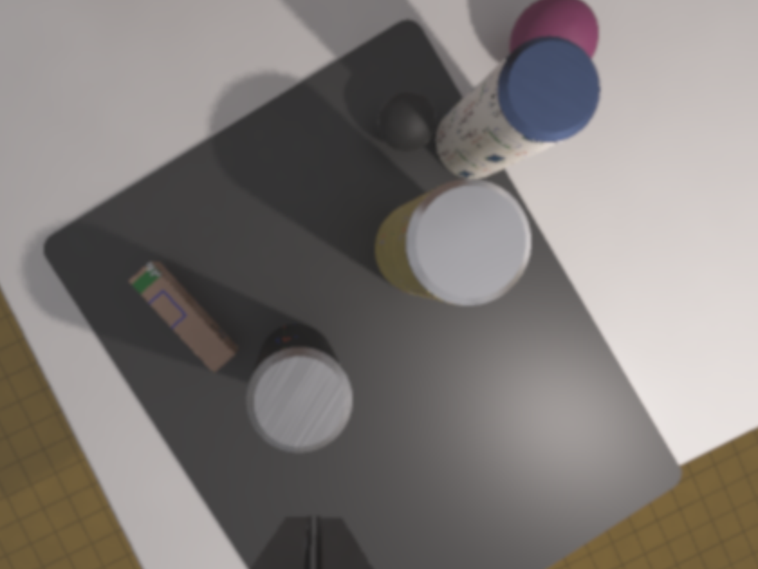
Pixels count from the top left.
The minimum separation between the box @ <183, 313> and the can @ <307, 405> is 1.5 cm.
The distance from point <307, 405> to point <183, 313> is 13.5 cm.
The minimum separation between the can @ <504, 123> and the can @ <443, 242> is 2.5 cm.
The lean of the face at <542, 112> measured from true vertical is 90°.
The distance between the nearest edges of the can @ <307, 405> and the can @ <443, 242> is 6.0 cm.
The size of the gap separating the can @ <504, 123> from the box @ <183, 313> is 19.5 cm.
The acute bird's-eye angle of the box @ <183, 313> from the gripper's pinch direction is 47°.
